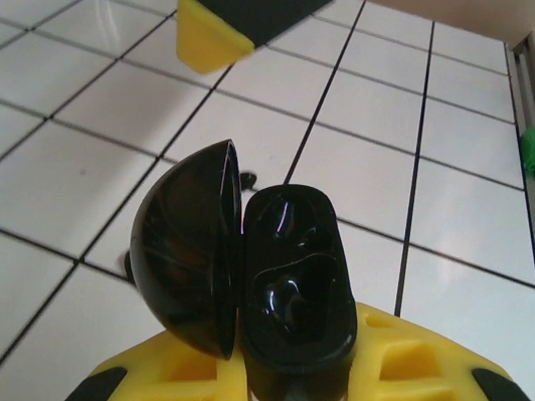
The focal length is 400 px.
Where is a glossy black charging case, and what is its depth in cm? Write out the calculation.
Location: (273, 273)
Edge pixels: (152, 188), (353, 345)
Apparent size = sqrt((353 - 152)**2 + (345 - 188)**2) = 255 px
Physical size ~ 4.5 cm
Distance from the camera = focal length * physical size / apparent size = 400 * 4.5 / 255 = 7.1 cm
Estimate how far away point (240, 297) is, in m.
0.072
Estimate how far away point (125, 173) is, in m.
0.297
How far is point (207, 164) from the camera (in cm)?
7.7
